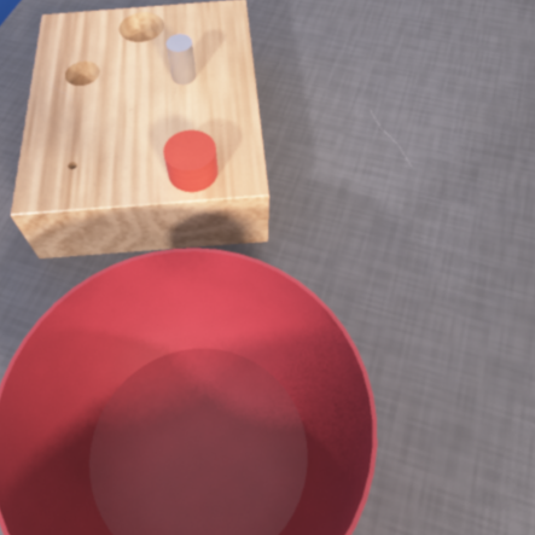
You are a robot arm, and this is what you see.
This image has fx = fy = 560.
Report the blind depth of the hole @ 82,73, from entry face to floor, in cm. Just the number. 1.0
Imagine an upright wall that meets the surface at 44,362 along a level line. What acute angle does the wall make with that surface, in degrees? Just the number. 6
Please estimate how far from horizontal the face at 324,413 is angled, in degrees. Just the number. 65
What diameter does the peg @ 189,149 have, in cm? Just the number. 2.5
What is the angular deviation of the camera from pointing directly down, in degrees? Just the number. 29
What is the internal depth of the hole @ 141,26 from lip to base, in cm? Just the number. 1.3
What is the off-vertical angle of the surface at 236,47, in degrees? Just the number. 90
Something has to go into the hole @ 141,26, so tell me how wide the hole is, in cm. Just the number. 2.7
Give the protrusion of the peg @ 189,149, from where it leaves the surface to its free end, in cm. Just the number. 1.6
